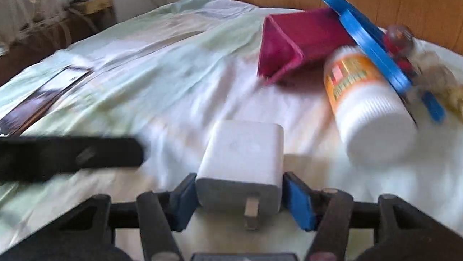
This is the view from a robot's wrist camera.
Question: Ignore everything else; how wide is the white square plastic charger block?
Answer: about 3.9 cm

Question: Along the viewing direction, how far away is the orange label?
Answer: about 18.8 cm

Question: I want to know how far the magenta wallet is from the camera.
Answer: about 21.2 cm

